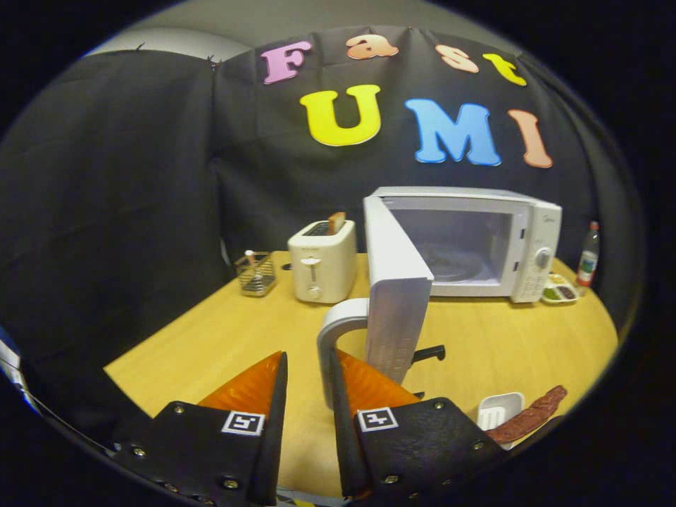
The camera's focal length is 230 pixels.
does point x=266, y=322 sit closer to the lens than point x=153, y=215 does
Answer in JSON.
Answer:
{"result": true}
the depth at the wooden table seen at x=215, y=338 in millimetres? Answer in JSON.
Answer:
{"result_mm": 391}
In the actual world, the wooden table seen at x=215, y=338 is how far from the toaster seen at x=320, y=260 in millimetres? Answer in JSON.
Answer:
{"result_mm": 286}
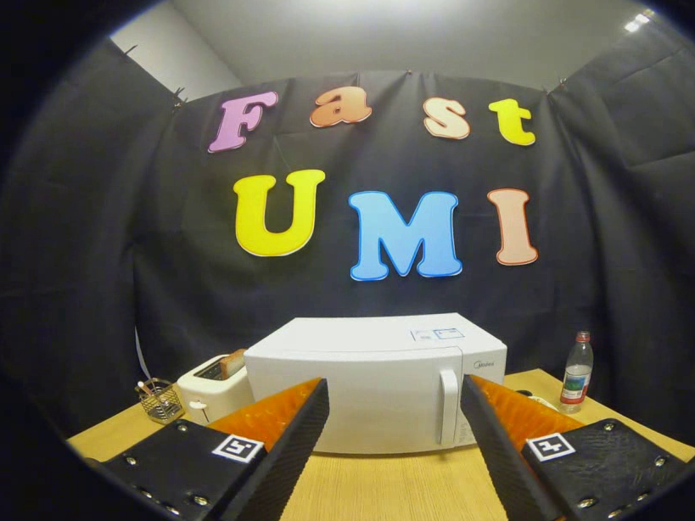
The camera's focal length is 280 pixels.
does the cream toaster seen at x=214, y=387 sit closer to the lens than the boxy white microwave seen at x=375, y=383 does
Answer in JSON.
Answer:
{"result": false}
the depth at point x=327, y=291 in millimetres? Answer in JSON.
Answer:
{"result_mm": 821}
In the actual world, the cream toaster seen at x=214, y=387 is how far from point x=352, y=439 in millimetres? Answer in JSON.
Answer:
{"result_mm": 257}
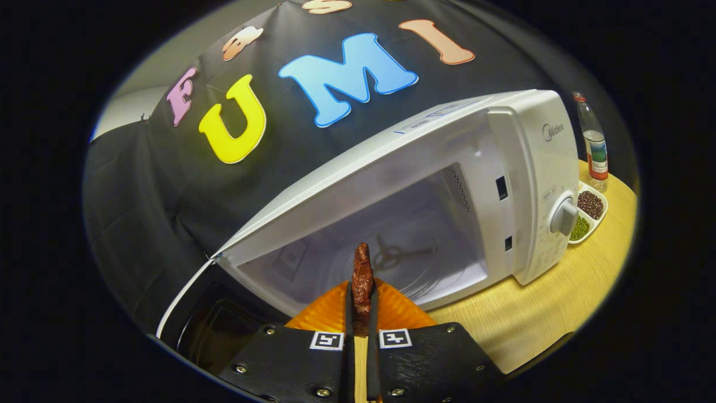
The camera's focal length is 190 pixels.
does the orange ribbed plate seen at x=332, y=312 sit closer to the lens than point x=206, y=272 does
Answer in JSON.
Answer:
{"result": true}
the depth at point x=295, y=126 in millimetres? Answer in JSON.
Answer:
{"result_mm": 505}
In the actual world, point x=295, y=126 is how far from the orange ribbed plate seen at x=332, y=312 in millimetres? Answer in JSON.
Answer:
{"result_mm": 555}
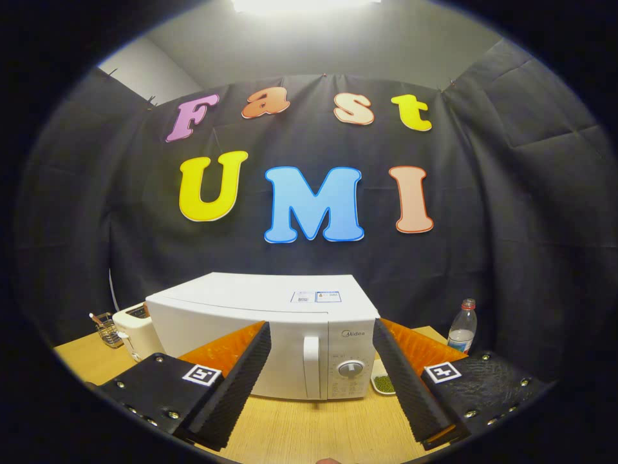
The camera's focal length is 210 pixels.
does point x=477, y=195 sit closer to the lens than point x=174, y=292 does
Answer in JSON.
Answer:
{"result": false}
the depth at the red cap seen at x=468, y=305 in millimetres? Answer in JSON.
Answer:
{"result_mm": 280}
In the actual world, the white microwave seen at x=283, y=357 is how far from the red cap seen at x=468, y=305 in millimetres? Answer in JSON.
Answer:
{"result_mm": 335}
